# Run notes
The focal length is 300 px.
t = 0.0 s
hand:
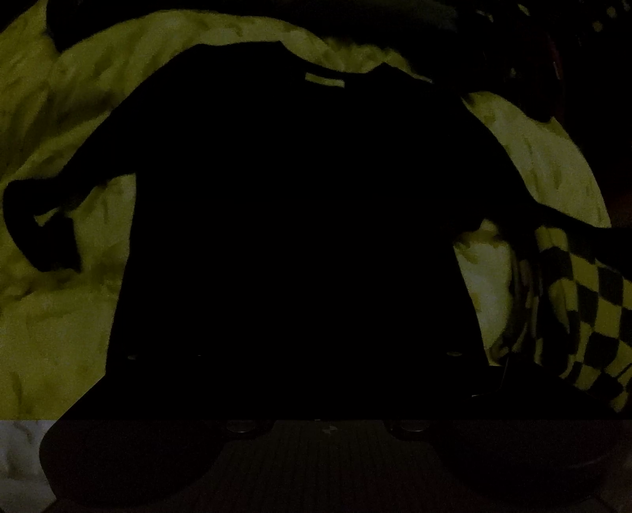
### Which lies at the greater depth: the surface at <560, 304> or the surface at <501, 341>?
The surface at <501, 341>

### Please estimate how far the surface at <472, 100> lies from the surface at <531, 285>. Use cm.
Approx. 29.7 cm

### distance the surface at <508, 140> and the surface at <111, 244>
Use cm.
Approx. 55.7 cm

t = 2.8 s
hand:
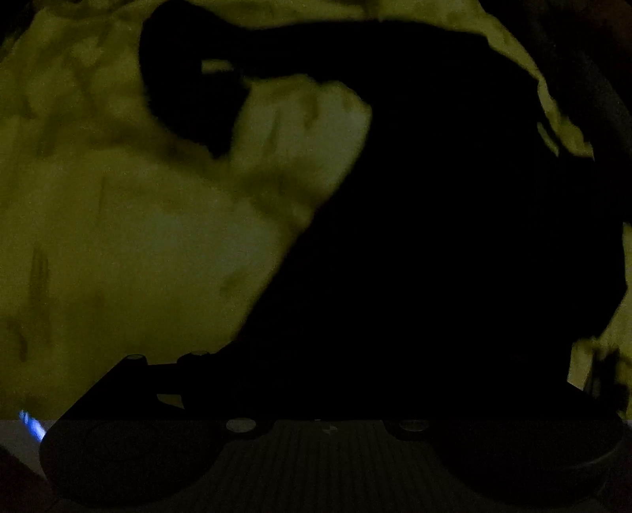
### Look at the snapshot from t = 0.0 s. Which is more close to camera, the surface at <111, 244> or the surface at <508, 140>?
The surface at <111, 244>

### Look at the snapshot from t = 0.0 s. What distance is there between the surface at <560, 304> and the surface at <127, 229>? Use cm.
Approx. 44.7 cm

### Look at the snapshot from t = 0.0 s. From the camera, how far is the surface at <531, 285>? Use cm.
Approx. 27.1 cm

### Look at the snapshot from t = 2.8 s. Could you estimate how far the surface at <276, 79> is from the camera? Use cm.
Approx. 21.3 cm

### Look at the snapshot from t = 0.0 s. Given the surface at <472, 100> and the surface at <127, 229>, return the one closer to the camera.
The surface at <127, 229>

